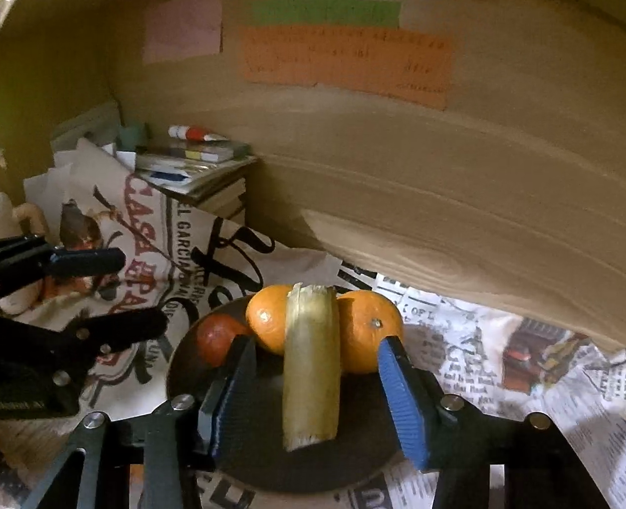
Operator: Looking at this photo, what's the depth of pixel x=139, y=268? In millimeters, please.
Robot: 293
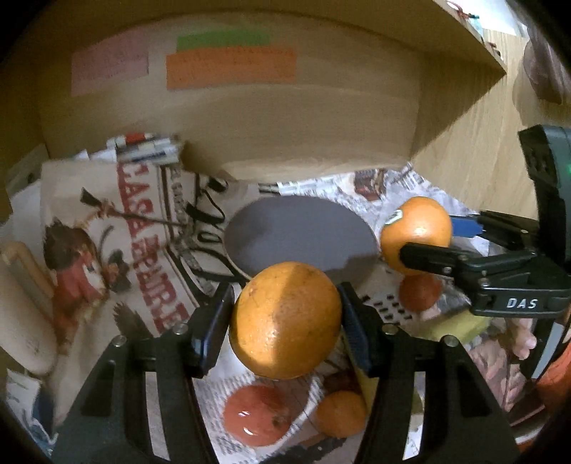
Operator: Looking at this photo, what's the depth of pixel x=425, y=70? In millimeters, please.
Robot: 323
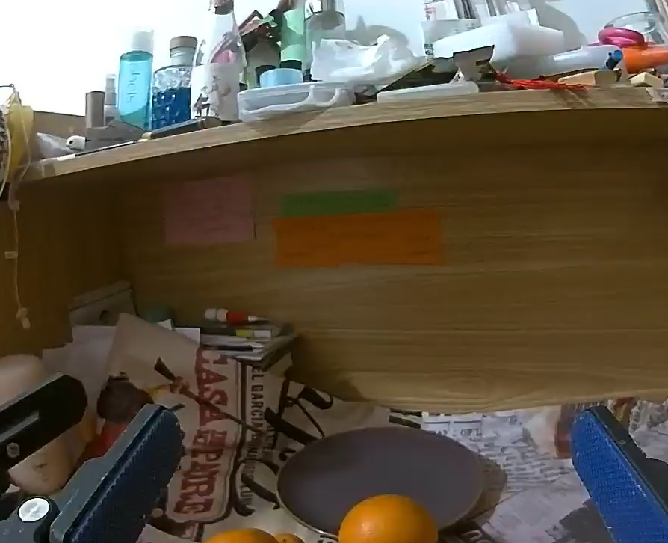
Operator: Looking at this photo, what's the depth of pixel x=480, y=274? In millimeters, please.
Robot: 504
